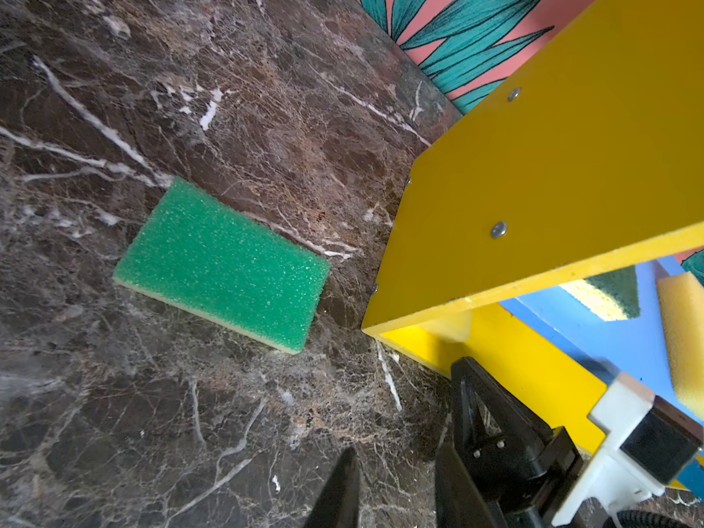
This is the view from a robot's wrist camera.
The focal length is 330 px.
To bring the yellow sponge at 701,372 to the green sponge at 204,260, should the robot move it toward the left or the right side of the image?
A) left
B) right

A)

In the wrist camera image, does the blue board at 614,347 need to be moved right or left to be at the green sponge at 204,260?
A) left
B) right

A)

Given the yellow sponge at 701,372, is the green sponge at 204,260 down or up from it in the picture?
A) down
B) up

B)

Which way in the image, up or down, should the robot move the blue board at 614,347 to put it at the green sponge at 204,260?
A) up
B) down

A)

